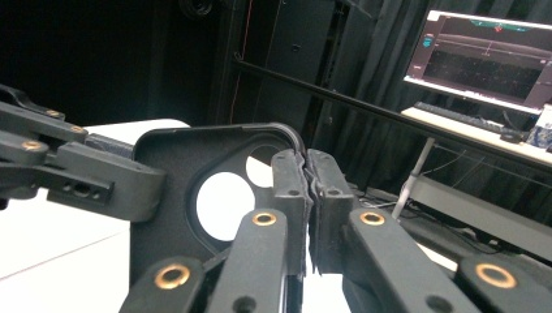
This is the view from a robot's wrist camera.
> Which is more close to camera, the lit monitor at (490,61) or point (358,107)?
Point (358,107)
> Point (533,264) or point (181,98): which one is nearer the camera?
Point (181,98)
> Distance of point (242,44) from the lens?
1.47 m
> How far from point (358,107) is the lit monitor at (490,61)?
0.74 m
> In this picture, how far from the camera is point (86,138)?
0.13 m
